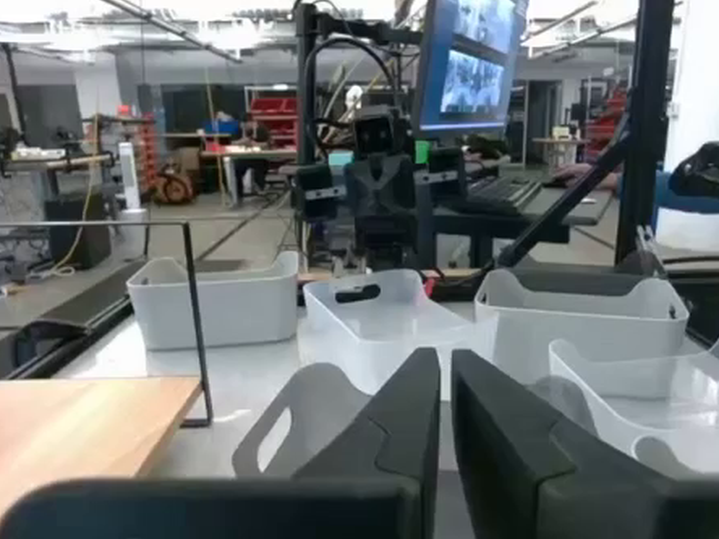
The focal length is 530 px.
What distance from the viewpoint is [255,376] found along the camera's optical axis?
553 mm

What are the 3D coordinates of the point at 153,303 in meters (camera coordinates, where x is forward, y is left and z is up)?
(0.615, 0.234, -0.039)

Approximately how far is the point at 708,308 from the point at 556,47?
3.29 meters

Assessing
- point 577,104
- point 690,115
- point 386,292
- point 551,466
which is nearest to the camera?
point 551,466

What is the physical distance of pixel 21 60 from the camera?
12.698 feet

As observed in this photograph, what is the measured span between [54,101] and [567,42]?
3625 millimetres

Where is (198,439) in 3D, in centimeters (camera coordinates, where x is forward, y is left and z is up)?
(45.4, 13.6, -14.5)

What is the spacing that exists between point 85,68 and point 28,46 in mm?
380

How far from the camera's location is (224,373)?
56.0 centimetres

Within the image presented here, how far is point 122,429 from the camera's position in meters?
0.38

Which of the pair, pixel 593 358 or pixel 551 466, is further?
pixel 593 358

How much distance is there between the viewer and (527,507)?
0.197 feet

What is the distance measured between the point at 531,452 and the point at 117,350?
66.1 cm

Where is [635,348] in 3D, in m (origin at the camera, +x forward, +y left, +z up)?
(0.463, -0.255, -0.073)

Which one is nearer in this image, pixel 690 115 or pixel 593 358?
pixel 593 358

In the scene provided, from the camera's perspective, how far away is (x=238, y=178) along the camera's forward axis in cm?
390.1

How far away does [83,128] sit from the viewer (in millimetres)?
3966

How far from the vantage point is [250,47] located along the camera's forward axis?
3.88m

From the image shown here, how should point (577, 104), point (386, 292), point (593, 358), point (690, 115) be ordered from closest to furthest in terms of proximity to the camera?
point (593, 358), point (386, 292), point (690, 115), point (577, 104)

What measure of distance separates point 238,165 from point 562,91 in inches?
91.15

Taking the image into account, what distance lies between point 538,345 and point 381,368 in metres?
0.15

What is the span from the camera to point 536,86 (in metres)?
3.43

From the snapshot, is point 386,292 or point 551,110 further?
point 551,110
